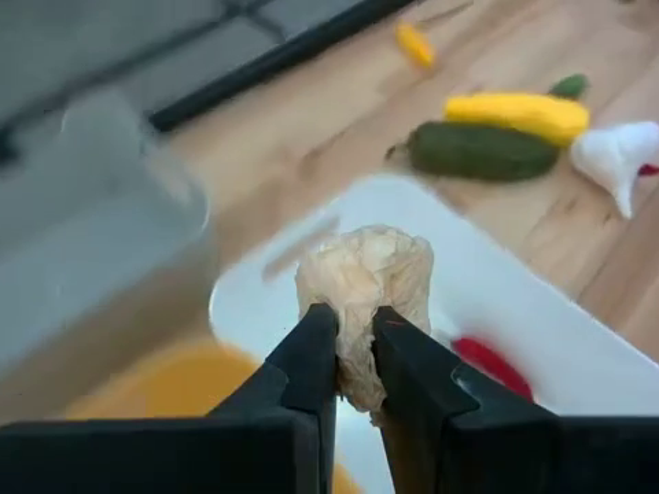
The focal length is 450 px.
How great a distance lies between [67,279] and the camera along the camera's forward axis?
29.5 cm

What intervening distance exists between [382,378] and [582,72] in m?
0.504

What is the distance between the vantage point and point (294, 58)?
1.458 ft

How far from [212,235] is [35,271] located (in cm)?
14.8

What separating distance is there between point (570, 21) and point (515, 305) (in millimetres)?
449

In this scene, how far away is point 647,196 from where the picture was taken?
379 mm

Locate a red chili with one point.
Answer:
(486,362)

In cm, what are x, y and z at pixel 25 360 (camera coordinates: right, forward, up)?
(-13.8, 19.4, -5.1)

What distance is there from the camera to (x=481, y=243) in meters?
0.242

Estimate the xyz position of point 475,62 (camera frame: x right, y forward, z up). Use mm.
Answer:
(152, 472, 193)

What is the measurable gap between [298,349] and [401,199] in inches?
7.65

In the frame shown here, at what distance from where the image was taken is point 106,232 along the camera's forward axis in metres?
0.316

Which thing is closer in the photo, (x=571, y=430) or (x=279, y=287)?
(x=571, y=430)

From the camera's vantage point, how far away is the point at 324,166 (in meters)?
0.373

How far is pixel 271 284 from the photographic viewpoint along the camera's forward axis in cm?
24.2

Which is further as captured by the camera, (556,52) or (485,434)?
(556,52)

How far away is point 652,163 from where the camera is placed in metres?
0.401

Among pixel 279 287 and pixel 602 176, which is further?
pixel 602 176
